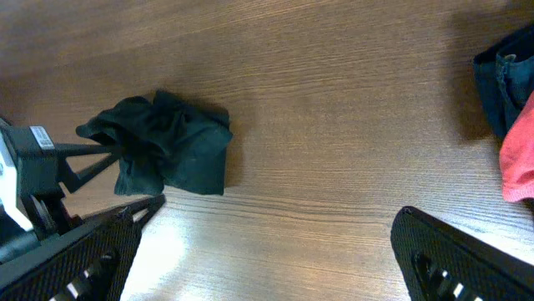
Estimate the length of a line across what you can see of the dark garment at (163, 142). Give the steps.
Actual size ~ 17.3 cm
Opposite edges: (98, 142), (229, 142)
Apparent size = 229 - 98 = 131 px
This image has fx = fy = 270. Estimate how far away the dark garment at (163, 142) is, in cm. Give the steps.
Depth = focal length * actual size / apparent size = 270 * 17.3 / 131 = 35.7 cm
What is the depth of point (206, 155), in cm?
37.8
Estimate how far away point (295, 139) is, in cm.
36.2
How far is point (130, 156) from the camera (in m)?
0.364
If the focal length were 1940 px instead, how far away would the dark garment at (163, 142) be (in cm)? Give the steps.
Depth = focal length * actual size / apparent size = 1940 * 17.3 / 131 = 256.2 cm
